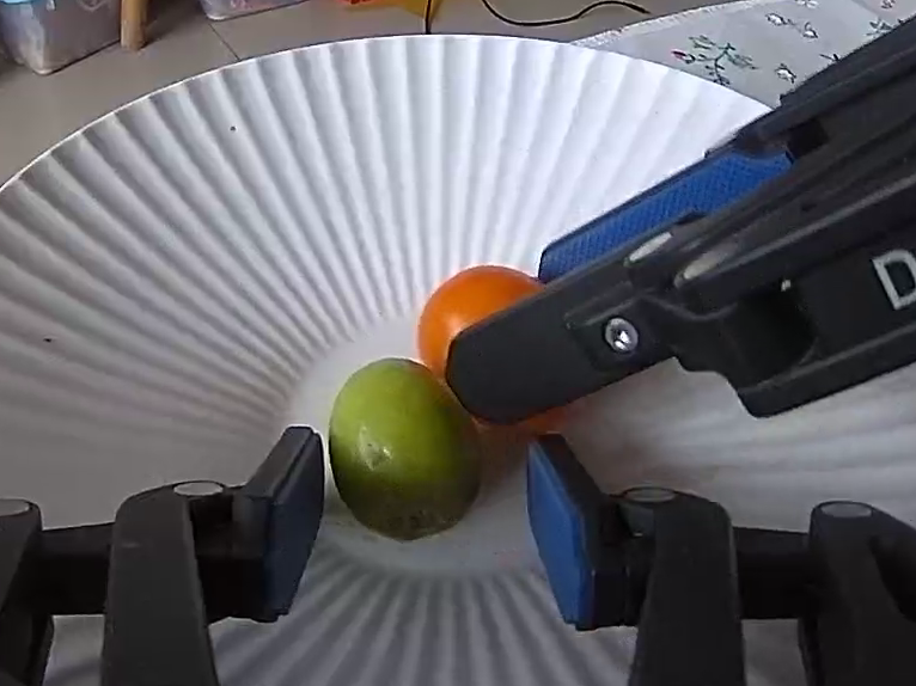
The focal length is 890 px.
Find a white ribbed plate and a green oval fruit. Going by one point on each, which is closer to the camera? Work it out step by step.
White ribbed plate: pixel (175, 286), depth ≈ 18.8 cm
Green oval fruit: pixel (407, 464), depth ≈ 14.4 cm
Depths: 14.4 < 18.8
Answer: green oval fruit
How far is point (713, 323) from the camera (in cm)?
9.4
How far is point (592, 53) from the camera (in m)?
0.23
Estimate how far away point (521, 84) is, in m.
0.23
